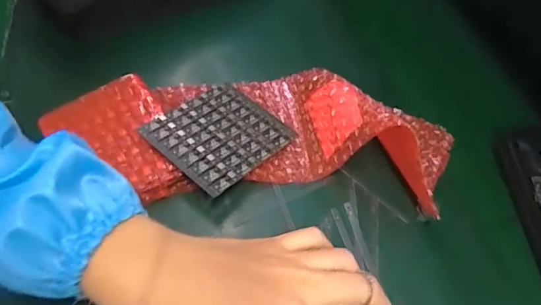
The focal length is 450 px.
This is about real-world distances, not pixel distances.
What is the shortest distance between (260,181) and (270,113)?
0.262 ft

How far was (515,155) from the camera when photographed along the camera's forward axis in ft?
1.25

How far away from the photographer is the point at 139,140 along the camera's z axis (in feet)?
1.27

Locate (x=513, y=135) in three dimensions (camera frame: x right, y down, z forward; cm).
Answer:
(21.0, -1.5, 38.9)

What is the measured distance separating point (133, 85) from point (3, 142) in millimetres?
137

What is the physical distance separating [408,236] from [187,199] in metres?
0.18

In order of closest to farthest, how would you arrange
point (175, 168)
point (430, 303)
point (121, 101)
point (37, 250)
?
point (37, 250) < point (430, 303) < point (175, 168) < point (121, 101)

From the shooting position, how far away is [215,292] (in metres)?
0.25

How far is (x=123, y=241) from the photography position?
0.26m

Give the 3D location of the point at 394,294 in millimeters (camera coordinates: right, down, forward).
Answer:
(90, 104, 330)

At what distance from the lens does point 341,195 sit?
375 millimetres

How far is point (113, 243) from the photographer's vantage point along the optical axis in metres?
0.26

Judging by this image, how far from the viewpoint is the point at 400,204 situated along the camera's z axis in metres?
0.37

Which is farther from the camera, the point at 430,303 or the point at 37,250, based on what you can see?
the point at 430,303

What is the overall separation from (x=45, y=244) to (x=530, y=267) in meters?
0.34

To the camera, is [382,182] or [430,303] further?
[382,182]

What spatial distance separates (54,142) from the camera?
0.27 meters

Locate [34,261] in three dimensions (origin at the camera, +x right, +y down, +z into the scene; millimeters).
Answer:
(-130, 60, 248)

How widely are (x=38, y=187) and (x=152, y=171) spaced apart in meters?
0.12

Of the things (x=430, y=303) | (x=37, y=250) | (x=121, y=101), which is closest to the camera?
(x=37, y=250)

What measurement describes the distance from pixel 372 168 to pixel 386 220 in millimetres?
45

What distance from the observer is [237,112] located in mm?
418
